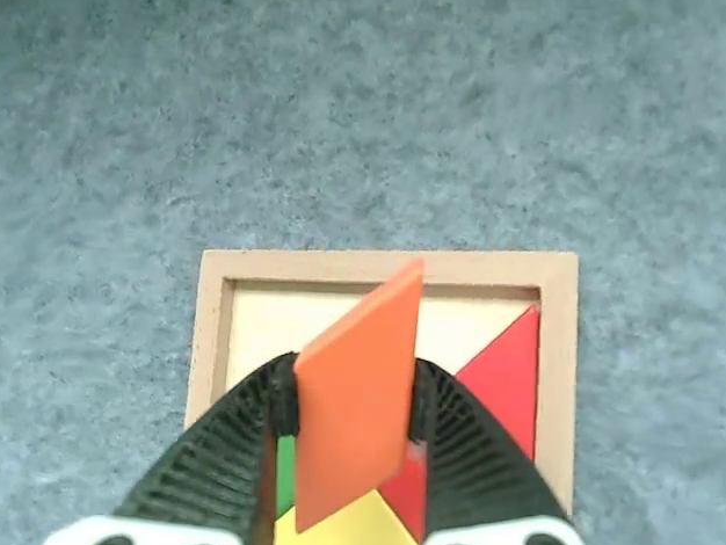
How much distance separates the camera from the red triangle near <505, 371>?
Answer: roughly 0.14m
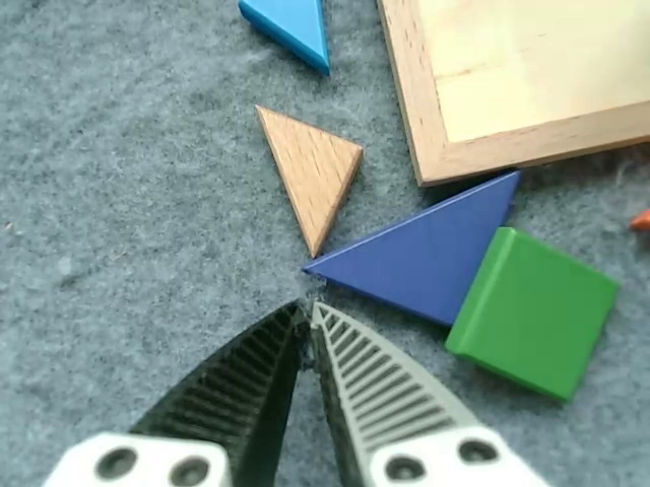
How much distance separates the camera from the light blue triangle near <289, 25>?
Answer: roughly 0.14m
